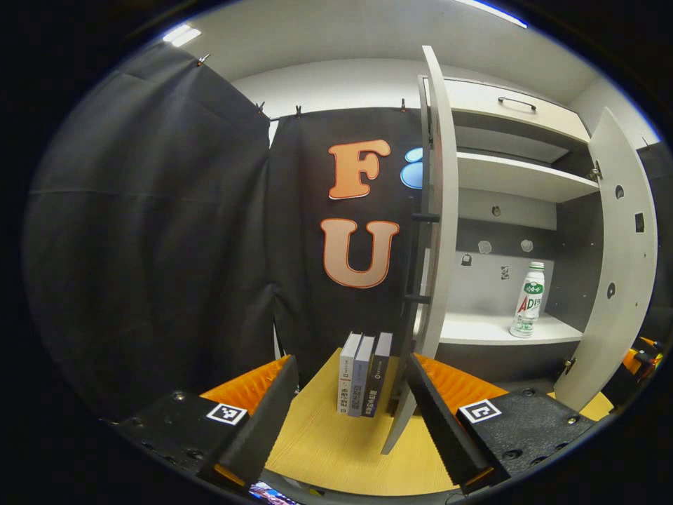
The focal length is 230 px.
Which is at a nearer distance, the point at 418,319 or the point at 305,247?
the point at 418,319

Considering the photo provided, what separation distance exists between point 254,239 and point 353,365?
70.6 cm

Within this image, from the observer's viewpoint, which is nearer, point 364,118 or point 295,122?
point 364,118

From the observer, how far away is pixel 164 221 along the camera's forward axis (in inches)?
19.27

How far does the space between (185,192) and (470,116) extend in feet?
2.788

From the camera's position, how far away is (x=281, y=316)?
102.1cm

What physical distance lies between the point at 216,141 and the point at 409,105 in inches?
35.47

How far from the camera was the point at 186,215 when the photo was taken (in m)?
0.570

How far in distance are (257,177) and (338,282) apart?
2.134 feet

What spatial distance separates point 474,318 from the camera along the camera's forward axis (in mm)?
528

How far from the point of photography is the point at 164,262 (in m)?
0.498

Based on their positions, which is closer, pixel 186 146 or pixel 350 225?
pixel 186 146

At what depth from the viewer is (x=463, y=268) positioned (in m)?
0.636

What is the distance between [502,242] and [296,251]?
841 mm

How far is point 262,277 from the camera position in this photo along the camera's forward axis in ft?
3.178

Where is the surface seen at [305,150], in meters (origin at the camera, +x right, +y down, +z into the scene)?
(-0.161, -0.568, 0.993)

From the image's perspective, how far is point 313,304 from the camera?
0.992 m

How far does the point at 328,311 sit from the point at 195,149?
908 mm

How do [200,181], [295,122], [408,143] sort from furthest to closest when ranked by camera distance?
1. [295,122]
2. [408,143]
3. [200,181]

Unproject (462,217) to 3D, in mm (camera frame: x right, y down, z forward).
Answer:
(405, -130, 636)

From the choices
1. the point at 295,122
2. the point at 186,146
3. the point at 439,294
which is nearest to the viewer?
the point at 439,294

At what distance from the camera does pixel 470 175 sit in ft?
1.682

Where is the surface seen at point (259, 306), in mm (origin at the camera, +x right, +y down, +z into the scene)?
(-346, 272, 934)
